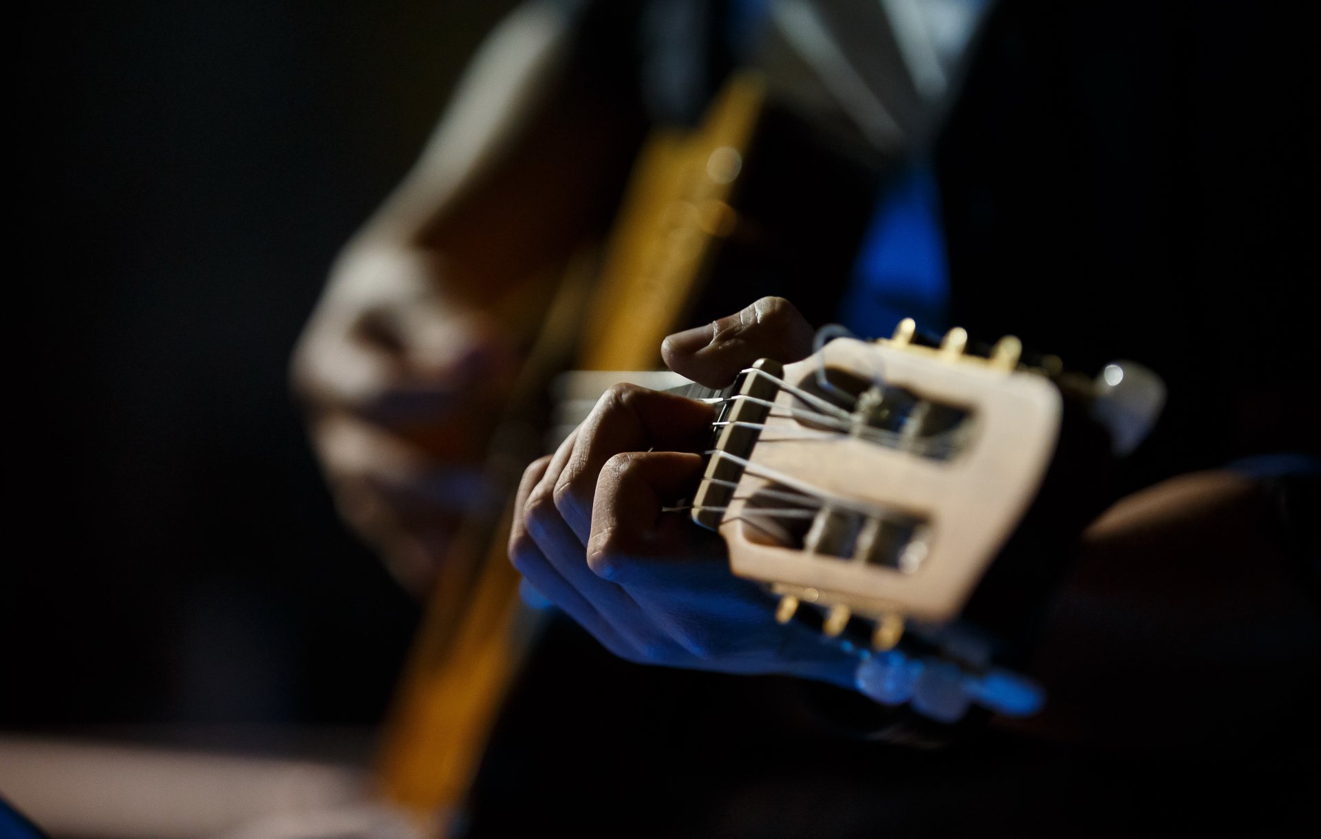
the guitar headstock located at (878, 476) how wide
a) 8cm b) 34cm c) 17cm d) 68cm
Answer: a
